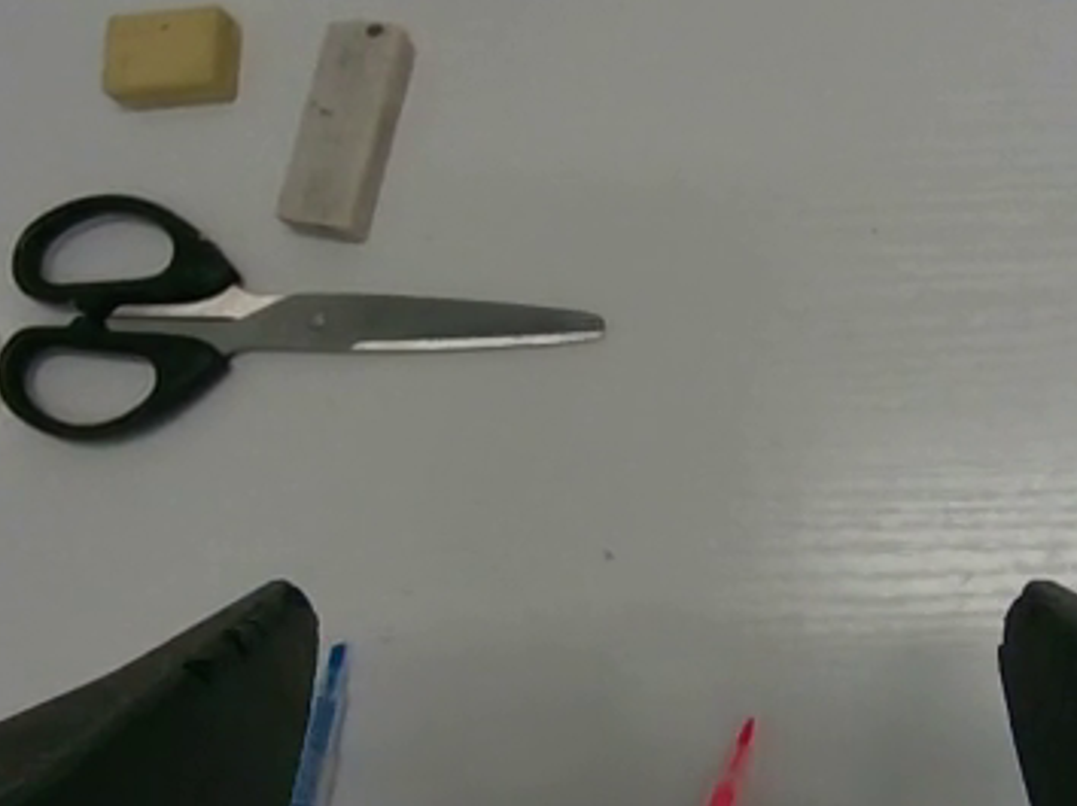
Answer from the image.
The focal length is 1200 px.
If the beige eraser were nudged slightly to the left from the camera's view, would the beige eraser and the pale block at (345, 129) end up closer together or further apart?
further apart

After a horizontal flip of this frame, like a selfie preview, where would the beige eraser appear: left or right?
right

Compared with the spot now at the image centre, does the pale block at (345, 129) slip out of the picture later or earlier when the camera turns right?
earlier

